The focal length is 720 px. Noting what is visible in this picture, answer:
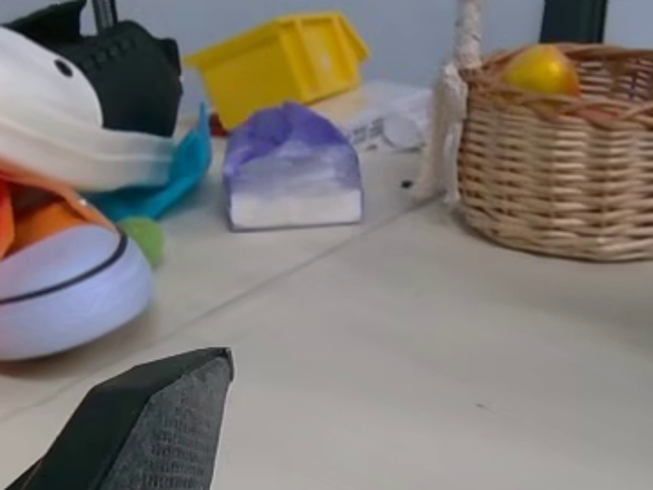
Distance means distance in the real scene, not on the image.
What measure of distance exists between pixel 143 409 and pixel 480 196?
1.376 feet

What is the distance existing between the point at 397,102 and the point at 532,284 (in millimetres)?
400

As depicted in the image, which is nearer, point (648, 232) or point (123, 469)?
point (123, 469)

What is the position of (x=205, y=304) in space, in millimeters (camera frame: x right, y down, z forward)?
(-67, 34, 407)

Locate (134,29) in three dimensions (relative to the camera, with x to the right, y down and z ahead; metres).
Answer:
(-0.131, -0.148, 0.529)

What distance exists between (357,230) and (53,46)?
220 mm

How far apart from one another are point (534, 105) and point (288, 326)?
7.74 inches

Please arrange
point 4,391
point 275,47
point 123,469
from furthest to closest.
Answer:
point 275,47 > point 4,391 > point 123,469

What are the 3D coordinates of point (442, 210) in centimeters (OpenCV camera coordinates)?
(8.7, -2.5, 53.7)

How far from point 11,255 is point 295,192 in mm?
201

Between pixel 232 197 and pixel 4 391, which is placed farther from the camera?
pixel 232 197

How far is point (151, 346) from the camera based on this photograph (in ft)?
1.202

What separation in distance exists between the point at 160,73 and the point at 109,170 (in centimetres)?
10.5

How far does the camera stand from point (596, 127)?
1.337ft

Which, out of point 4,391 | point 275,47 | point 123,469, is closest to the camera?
point 123,469

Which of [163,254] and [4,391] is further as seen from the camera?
[163,254]

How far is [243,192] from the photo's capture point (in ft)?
1.641

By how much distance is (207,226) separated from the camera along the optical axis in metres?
0.521

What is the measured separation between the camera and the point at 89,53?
1.562ft

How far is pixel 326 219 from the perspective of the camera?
0.510 metres

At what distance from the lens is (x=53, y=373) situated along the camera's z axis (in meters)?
0.347

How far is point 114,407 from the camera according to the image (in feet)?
0.245

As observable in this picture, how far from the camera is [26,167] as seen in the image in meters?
0.398
